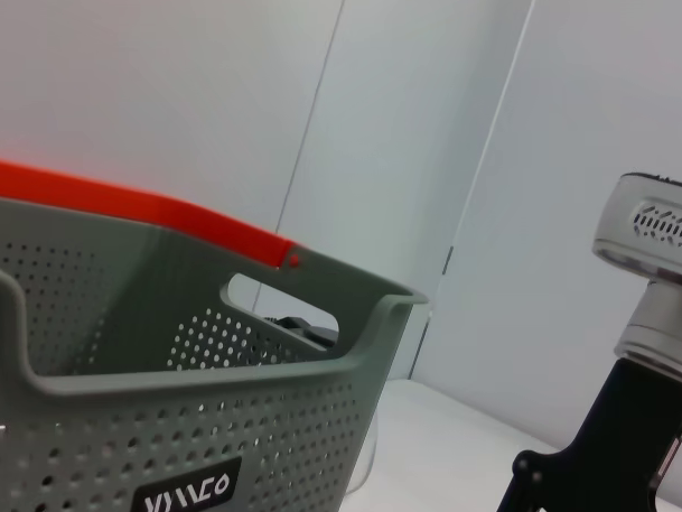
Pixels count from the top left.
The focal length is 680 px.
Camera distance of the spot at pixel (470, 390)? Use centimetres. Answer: 98.1
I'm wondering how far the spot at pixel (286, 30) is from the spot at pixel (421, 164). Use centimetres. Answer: 31.0
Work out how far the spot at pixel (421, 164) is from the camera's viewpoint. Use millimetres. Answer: 868
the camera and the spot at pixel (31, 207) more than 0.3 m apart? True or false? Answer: true
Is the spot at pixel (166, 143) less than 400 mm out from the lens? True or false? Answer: false
